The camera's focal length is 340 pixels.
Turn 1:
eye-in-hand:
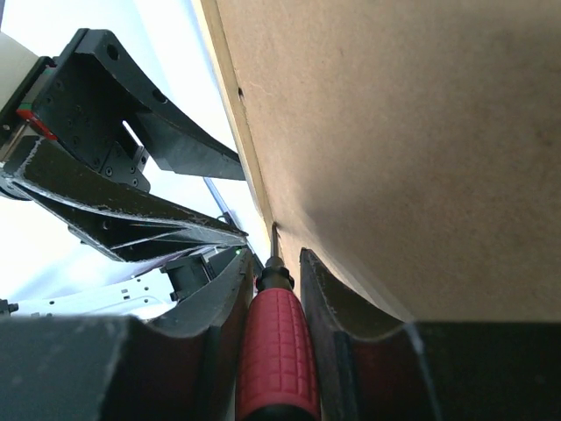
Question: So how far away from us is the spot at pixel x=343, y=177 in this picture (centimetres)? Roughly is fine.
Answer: 10 centimeters

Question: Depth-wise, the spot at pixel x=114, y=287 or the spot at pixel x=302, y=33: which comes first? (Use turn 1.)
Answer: the spot at pixel x=302, y=33

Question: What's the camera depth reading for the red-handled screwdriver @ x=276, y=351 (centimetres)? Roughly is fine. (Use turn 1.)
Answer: 9 centimeters

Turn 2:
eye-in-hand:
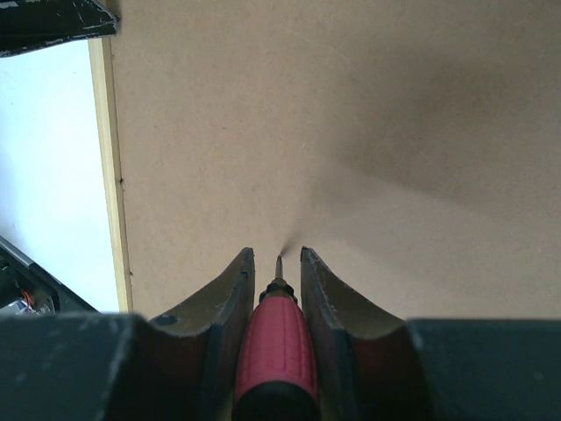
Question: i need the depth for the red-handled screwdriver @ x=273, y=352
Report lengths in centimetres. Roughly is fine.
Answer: 9 centimeters

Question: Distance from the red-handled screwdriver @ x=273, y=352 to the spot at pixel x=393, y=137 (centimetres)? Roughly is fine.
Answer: 13 centimeters

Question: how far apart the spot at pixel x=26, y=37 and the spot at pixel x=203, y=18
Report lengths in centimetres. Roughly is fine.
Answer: 10 centimeters

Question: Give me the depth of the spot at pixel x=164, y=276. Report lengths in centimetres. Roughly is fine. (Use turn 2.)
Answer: 33 centimeters

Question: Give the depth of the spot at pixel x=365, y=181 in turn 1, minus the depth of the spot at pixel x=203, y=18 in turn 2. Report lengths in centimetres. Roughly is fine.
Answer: -12 centimeters

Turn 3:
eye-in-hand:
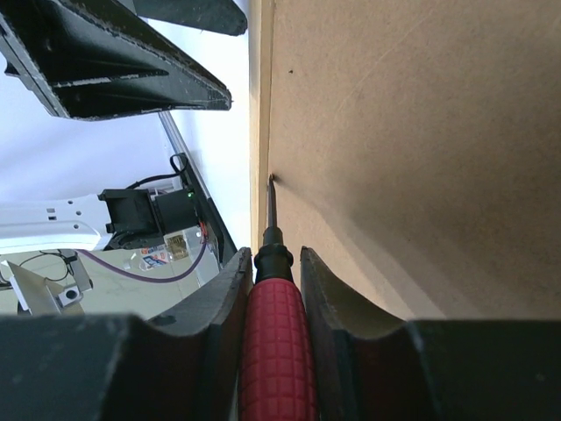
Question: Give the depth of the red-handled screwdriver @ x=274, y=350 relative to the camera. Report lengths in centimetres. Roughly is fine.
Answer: 9 centimeters

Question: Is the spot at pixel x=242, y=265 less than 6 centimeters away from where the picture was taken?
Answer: nope

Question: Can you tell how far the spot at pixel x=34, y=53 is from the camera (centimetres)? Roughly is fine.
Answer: 14 centimeters

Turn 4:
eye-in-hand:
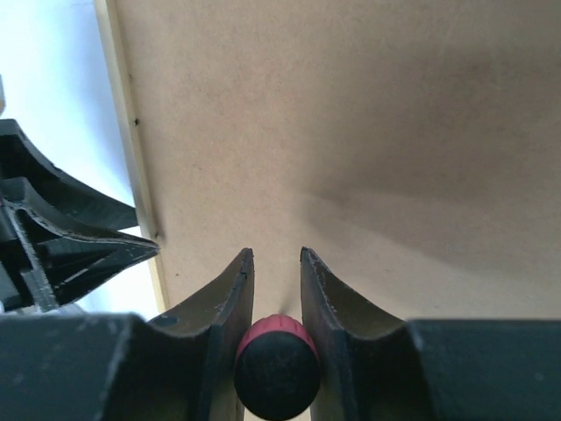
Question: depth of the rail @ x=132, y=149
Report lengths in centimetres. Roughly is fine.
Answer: 26 centimeters

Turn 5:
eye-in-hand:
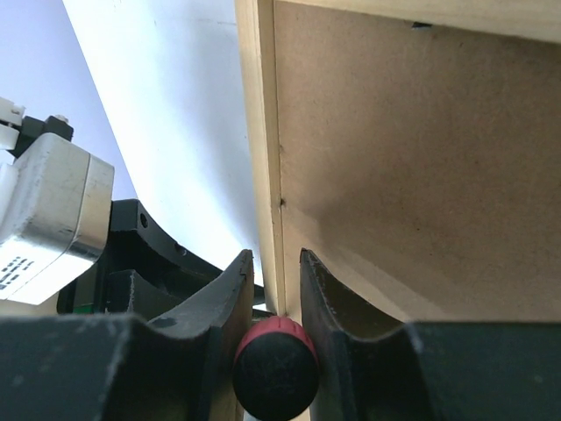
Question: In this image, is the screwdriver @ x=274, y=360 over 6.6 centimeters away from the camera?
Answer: yep

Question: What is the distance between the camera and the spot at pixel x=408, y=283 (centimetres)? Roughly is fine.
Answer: 12 centimeters

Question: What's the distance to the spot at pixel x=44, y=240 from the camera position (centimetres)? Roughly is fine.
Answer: 9 centimeters

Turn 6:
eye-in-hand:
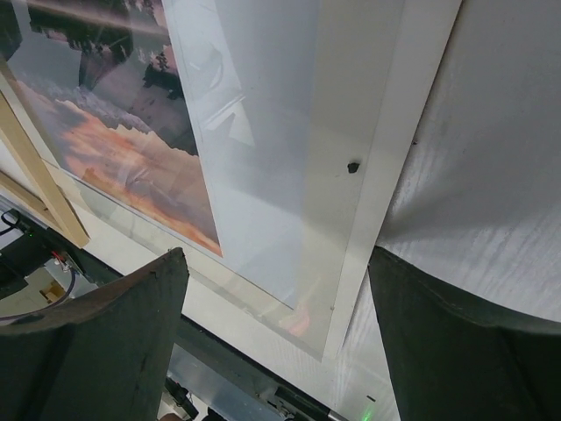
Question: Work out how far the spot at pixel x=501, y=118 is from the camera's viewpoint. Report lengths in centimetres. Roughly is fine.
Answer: 9 centimeters

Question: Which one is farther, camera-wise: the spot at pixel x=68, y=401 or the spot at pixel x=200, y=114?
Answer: the spot at pixel x=200, y=114

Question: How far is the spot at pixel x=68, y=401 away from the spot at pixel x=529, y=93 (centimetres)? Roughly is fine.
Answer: 13 centimeters

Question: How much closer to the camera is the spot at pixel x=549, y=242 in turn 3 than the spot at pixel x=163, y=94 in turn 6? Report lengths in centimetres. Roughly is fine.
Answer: 8 centimeters

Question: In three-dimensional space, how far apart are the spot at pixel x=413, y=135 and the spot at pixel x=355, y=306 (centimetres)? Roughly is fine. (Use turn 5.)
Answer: 5 centimeters

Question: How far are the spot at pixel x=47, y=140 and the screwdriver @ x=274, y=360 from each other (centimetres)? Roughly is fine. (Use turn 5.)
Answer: 9 centimeters

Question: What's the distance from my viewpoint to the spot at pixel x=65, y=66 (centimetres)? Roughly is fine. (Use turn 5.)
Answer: 53 centimeters

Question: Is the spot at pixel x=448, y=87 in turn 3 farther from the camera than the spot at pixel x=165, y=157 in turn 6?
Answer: nope

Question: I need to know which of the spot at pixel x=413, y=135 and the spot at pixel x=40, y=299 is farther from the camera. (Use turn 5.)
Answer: the spot at pixel x=40, y=299

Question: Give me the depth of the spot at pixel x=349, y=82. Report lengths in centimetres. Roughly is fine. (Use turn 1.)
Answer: 8 centimeters

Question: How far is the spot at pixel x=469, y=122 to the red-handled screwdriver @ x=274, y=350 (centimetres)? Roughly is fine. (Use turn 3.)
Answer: 8 centimeters

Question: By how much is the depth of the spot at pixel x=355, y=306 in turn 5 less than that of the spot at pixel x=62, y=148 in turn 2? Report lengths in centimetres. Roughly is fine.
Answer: 26 centimeters

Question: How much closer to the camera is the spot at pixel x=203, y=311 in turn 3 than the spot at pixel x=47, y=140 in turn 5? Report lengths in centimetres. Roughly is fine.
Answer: 2 centimeters

